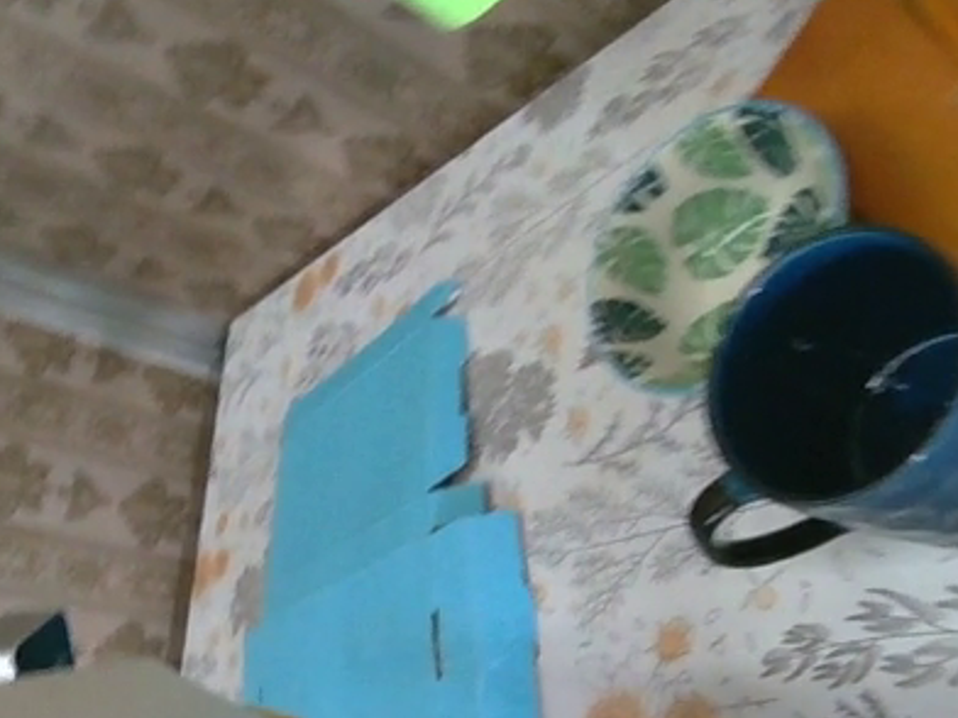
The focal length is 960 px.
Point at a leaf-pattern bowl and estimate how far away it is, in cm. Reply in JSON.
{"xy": [744, 184], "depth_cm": 41.2}
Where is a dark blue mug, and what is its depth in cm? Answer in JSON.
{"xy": [885, 399], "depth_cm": 35.0}
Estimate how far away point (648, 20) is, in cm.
53.0
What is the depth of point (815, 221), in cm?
38.9
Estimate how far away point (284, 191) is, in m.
0.75
